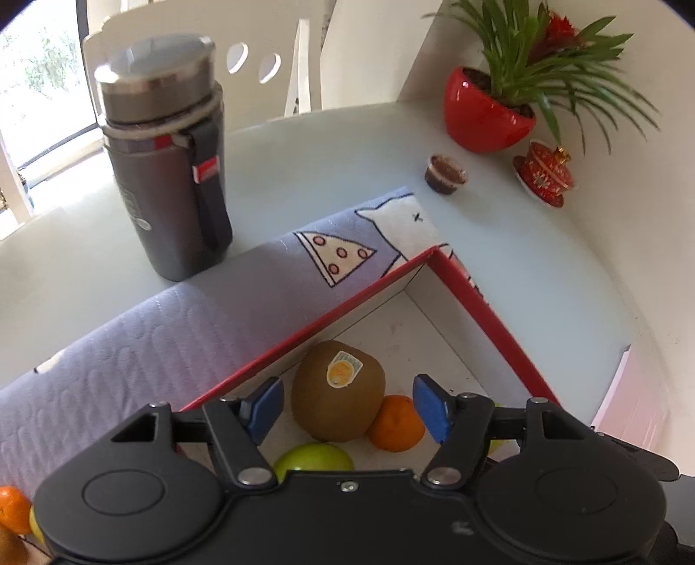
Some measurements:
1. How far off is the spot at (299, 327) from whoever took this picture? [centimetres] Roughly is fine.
24 cm
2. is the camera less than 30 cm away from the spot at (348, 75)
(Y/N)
N
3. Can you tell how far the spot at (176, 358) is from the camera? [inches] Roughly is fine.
8 in
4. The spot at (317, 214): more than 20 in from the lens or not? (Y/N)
N
